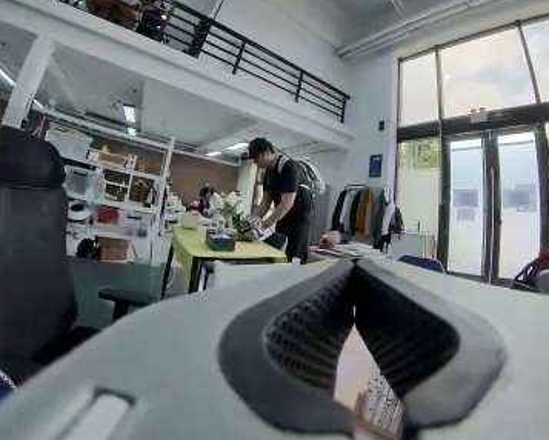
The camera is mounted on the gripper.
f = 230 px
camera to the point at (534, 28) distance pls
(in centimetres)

126.7 cm

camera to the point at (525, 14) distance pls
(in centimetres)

125.6 cm

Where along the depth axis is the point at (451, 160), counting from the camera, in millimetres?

2943 mm

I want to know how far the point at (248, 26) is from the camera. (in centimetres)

340.9 cm

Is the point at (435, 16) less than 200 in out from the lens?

Yes

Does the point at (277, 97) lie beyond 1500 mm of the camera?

Yes

